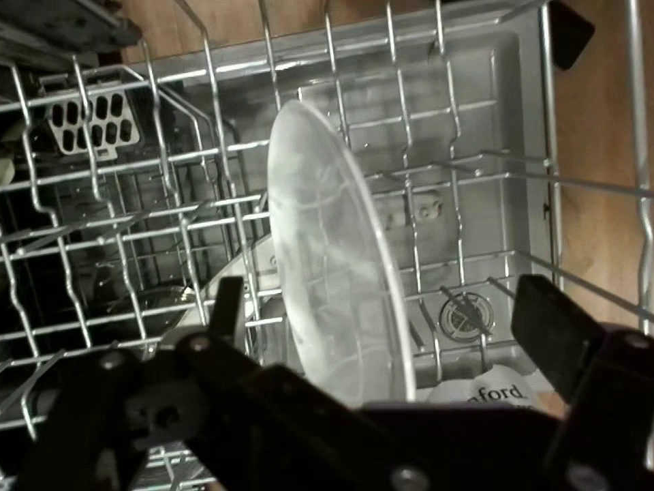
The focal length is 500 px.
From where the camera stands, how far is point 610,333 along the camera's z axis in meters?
0.125

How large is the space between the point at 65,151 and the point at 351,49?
0.382 meters

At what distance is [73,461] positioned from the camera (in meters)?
0.077

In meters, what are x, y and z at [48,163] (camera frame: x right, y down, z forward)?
(-0.305, -0.090, 0.527)

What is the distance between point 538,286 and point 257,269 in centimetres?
25.8

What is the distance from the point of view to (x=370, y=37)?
69.5 centimetres

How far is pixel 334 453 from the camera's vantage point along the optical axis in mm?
74

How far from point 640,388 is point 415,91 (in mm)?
673

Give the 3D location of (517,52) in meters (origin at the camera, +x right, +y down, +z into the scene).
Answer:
(0.249, -0.254, 0.680)

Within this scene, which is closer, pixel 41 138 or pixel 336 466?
pixel 336 466

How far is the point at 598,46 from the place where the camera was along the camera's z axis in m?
0.910

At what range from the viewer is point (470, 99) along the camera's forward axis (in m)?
0.707

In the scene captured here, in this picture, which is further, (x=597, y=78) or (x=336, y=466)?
(x=597, y=78)

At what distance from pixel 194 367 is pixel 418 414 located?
1.84 inches

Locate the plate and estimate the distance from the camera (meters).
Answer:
[326, 258], 0.284 meters

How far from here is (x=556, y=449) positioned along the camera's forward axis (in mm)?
77

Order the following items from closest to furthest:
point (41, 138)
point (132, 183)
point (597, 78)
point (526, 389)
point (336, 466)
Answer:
point (336, 466) < point (526, 389) < point (41, 138) < point (132, 183) < point (597, 78)

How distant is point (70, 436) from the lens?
82mm
